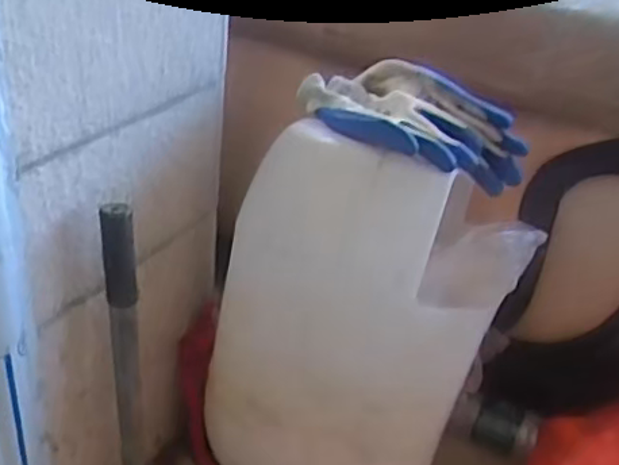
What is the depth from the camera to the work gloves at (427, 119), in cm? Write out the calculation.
Edges: (301, 84), (522, 172)
Actual size parallel to the image plane ~ 23.2 cm
Size in pixels = sqrt((522 - 301)**2 + (172 - 84)**2) = 238 px
Focal length ~ 750 px
Distance = focal length * actual size / size in pixels = 750 * 23.2 / 238 = 73.1 cm
